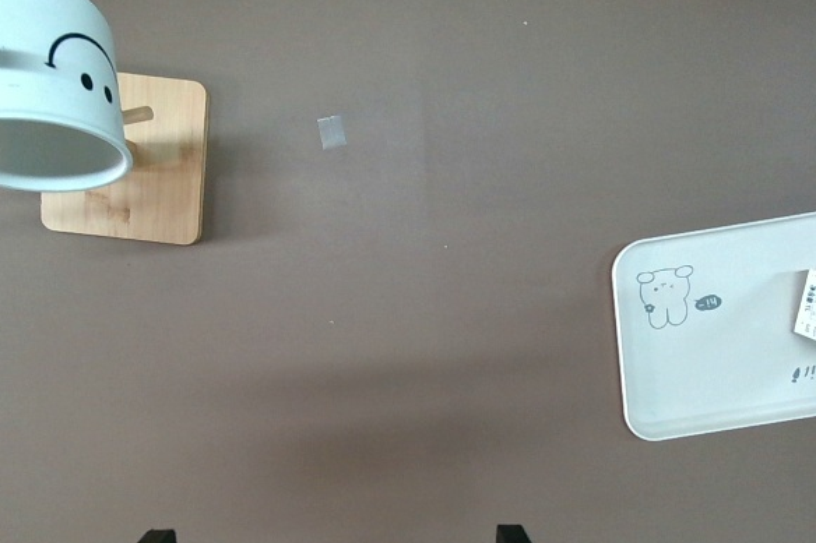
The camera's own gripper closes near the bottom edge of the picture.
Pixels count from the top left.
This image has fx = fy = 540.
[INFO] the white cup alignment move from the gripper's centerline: left: 16 cm, up: 19 cm
